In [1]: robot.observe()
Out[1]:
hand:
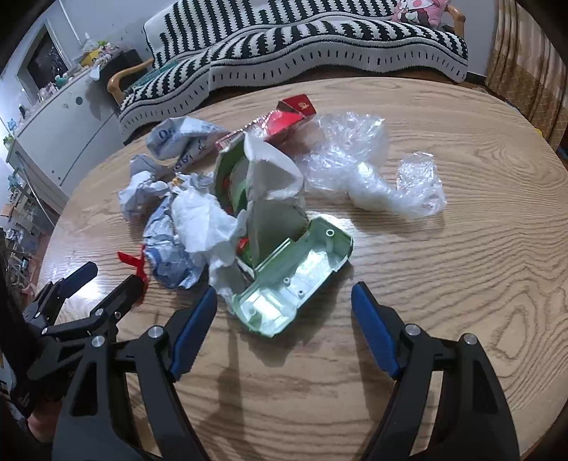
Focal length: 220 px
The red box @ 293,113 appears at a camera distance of 6 inches.
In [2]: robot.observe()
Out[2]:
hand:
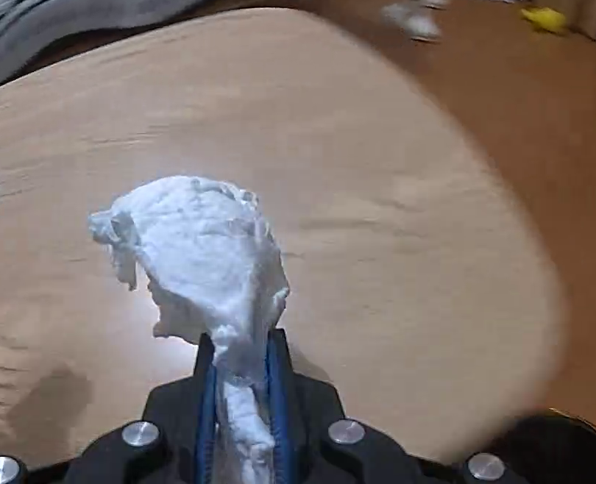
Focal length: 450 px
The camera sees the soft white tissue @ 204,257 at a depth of 5 inches.
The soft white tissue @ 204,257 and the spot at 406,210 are 7 inches apart.
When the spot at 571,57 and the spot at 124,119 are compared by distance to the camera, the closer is the spot at 124,119.
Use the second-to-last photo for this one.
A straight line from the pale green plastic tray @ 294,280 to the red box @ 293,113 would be 5 inches long.
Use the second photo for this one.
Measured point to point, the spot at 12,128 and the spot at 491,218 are 18 inches apart.
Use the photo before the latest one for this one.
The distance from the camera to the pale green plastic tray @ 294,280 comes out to 5 inches.
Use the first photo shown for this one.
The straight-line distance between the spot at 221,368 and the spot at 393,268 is 5 inches.
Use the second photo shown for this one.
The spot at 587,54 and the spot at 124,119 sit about 65 inches from each other.
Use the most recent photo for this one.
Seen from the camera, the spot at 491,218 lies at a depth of 10 inches.
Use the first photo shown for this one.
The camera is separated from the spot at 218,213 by 5 inches.
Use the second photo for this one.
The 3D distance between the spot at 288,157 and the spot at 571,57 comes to 59 inches.
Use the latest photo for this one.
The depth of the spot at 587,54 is 51 inches.
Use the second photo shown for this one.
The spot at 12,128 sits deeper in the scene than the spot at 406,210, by 5 inches.
